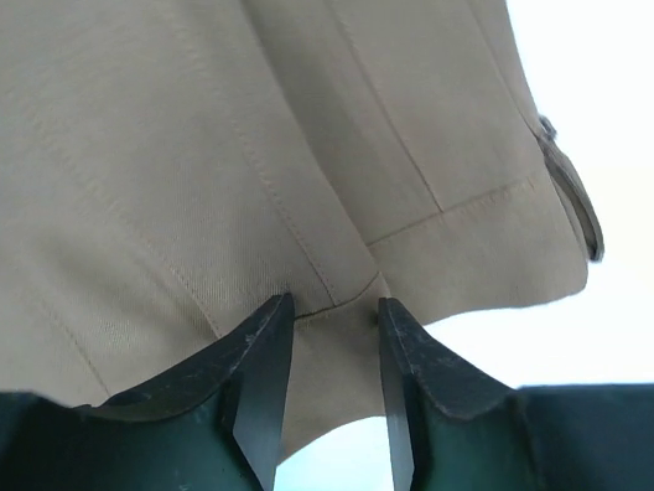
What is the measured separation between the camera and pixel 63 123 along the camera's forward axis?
0.478ft

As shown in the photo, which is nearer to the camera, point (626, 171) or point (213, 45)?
point (213, 45)

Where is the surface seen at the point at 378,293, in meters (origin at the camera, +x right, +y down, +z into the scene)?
(0.017, 0.016, 0.163)

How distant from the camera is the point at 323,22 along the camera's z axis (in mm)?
140

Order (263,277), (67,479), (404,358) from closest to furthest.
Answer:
(67,479) < (404,358) < (263,277)

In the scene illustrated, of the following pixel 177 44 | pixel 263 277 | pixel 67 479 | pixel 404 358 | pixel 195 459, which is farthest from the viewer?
pixel 263 277

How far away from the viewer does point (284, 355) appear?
14.4cm

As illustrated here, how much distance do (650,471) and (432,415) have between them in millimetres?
36

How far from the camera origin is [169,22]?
136mm

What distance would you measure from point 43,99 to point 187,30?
4.7cm

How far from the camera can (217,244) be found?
157 mm

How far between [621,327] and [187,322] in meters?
0.171

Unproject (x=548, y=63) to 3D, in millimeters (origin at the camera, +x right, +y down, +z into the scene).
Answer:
(73, -60, 156)

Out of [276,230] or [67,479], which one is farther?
[276,230]

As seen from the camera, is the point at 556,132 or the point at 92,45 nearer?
the point at 92,45

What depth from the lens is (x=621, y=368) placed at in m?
0.200

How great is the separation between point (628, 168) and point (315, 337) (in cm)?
12.8

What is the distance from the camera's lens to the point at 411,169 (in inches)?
6.18

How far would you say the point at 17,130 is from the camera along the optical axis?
5.76 inches

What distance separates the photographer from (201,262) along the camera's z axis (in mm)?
158

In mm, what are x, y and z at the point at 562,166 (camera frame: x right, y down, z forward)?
(83, -28, 165)

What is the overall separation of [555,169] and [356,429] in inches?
5.27

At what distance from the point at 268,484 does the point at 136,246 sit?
0.273 feet
